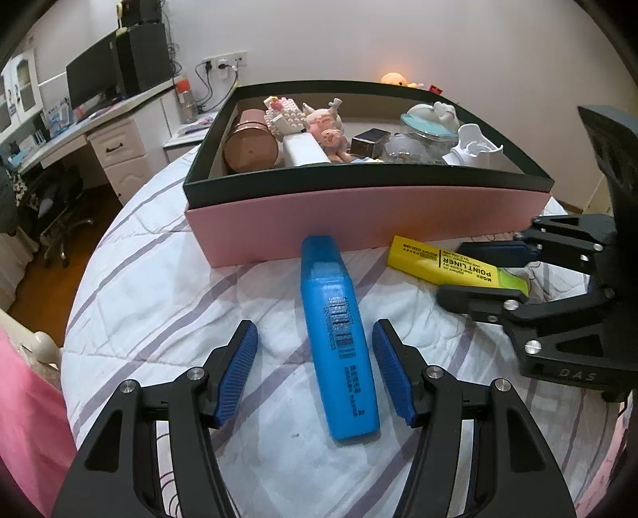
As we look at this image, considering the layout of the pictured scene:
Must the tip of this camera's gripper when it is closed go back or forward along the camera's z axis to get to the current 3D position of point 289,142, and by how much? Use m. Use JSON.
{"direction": "forward", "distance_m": 0.023}

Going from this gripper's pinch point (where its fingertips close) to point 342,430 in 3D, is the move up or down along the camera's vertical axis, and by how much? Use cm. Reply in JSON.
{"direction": "down", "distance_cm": 3.2}

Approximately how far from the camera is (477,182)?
0.390 ft

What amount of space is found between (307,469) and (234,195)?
0.409 feet

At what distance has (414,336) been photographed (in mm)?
113

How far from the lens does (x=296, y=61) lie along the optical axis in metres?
0.928

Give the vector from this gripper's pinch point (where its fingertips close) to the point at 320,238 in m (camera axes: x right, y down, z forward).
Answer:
(0.004, -0.048, 0.002)

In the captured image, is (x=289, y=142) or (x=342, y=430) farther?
(x=289, y=142)

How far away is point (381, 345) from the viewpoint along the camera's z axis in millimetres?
100

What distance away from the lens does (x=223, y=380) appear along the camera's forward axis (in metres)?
0.073

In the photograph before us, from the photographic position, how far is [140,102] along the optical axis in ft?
2.154

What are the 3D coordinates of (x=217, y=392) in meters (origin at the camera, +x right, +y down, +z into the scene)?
(-0.031, 0.042, 0.068)

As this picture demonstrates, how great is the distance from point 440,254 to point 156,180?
257 millimetres

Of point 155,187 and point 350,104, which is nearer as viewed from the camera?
point 155,187

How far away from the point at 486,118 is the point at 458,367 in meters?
1.697

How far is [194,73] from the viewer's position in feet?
2.973

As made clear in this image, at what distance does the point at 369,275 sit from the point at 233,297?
0.076 m

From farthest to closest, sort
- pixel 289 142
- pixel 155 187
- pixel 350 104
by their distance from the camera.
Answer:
1. pixel 350 104
2. pixel 155 187
3. pixel 289 142

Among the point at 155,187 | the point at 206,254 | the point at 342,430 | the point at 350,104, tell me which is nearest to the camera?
the point at 342,430

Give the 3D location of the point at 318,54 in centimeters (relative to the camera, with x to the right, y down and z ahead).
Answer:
(2.4, -103.2, 90.2)

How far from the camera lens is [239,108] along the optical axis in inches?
9.82

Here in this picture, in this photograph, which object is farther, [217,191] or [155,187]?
[155,187]

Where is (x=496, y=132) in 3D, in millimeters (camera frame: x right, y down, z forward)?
(195, -138, 180)

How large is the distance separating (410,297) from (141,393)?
134mm

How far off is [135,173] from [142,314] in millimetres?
1094

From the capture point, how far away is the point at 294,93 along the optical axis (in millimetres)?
253

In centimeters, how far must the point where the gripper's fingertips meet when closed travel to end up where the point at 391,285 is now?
4.9
